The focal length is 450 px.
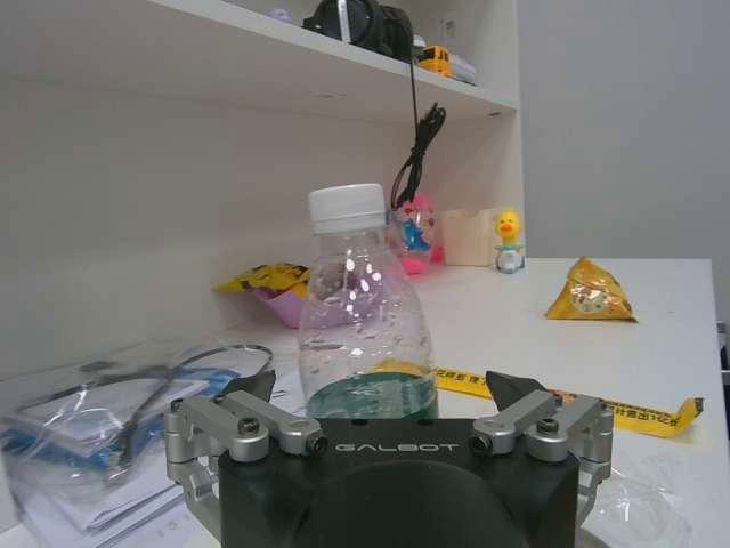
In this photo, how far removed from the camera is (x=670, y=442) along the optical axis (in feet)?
0.935

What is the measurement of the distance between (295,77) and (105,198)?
0.885 feet

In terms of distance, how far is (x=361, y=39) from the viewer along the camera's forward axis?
0.567m

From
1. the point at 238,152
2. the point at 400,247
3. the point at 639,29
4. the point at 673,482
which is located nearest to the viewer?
the point at 673,482

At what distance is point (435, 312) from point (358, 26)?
0.395 m

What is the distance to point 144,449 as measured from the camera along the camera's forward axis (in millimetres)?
296

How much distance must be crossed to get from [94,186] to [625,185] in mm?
1104

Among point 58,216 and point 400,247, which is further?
point 400,247

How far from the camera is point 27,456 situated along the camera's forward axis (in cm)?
29.1

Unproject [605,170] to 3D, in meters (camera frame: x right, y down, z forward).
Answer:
(0.601, -0.260, 1.081)

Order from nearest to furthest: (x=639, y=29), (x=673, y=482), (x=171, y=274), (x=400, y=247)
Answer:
(x=673, y=482), (x=171, y=274), (x=400, y=247), (x=639, y=29)

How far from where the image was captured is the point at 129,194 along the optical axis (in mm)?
544

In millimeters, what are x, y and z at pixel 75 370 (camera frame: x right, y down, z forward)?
(-266, 88, 417)

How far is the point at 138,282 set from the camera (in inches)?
21.97

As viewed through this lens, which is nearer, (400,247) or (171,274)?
(171,274)

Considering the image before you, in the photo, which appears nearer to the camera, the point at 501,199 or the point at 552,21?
the point at 501,199

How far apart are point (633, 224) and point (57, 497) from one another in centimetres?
118.7

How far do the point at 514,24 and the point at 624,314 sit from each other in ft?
2.295

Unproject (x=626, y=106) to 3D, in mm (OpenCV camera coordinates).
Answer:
(648, -413, 1068)

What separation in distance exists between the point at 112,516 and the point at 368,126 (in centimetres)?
82.1

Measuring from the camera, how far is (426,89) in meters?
0.672

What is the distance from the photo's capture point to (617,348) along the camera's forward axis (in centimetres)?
44.6

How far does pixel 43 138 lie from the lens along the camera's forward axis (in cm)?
46.9
